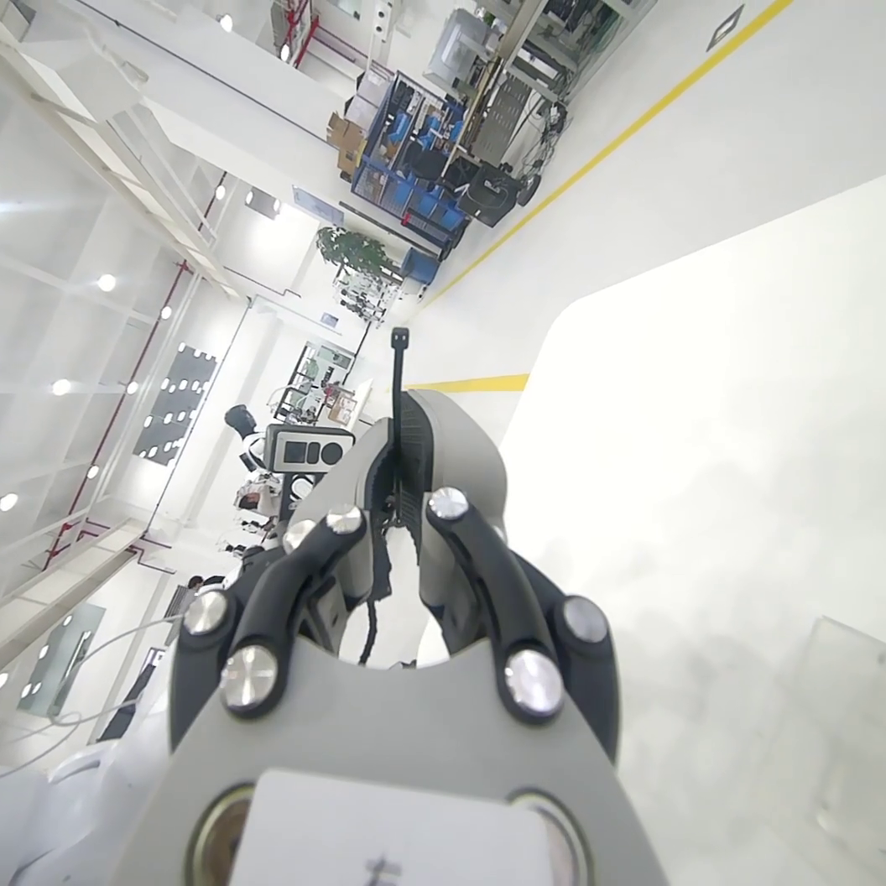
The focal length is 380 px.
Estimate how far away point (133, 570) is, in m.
6.136
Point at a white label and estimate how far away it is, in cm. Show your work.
Location: (396, 826)
Edges: (244, 828), (560, 828)
Size in the image = 560 - 244 = 316 px
Physical size ≈ 3.8 cm
Distance from the camera = focal length * physical size / size in the image = 380 * 3.8 / 316 = 4.6 cm
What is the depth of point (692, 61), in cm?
172.7
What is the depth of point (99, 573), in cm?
581.7
